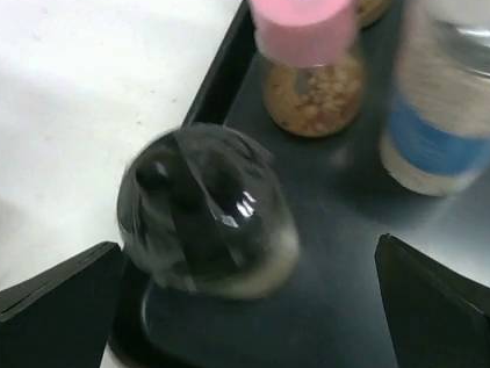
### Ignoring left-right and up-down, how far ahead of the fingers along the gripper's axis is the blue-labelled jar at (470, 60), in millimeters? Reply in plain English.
It's 38 millimetres.

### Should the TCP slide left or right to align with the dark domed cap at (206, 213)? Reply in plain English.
Hmm, left.

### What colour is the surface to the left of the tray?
White

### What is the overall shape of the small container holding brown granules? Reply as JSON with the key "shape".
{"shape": "cylindrical"}

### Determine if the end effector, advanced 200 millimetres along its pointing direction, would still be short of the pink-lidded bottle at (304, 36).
nope

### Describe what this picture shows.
A gripper's two dark fingers reach toward a black tray holding a shiny dark rounded object and some small containers, beside a pale surface.

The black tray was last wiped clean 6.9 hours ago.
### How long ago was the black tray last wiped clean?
The black tray was last wiped clean 6.9 hours ago.

